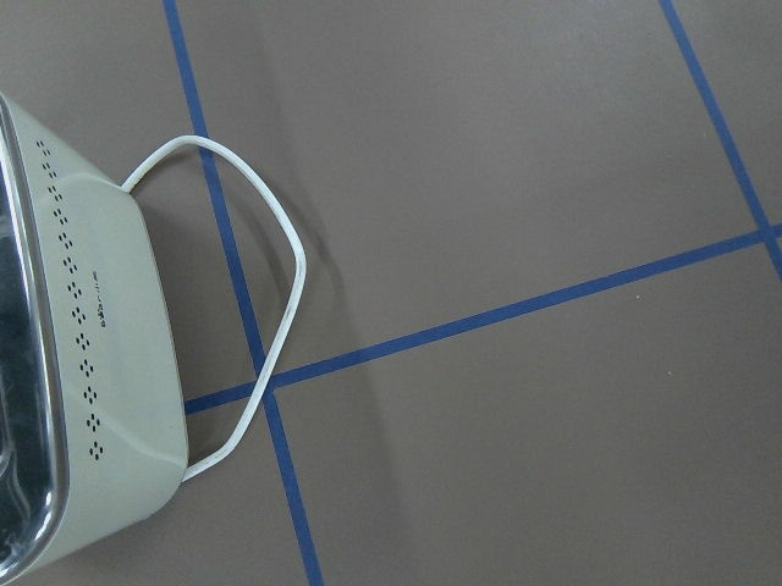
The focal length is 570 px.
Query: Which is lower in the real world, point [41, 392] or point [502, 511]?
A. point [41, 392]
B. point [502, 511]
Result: B
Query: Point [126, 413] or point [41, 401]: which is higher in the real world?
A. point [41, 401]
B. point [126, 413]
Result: A
